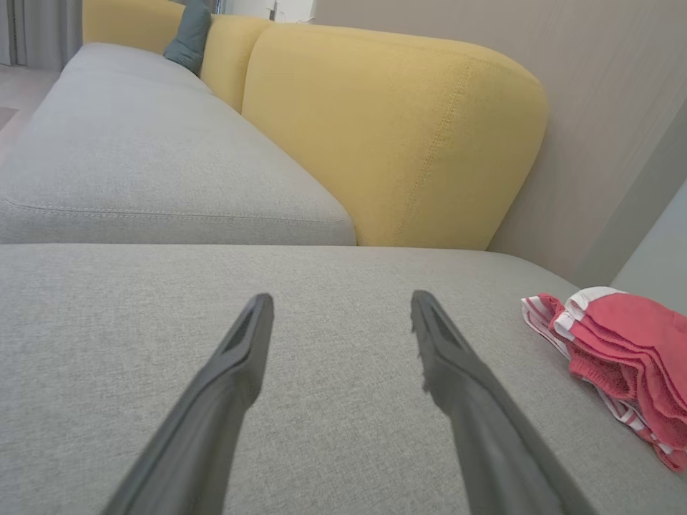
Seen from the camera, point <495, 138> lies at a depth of 24.6 in.
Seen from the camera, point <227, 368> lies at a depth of 3.0 in.
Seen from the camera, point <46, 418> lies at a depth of 6.3 in.
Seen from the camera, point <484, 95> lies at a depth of 22.8 in.
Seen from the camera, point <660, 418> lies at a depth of 10.5 in.
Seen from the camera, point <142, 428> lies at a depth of 6.7 in.
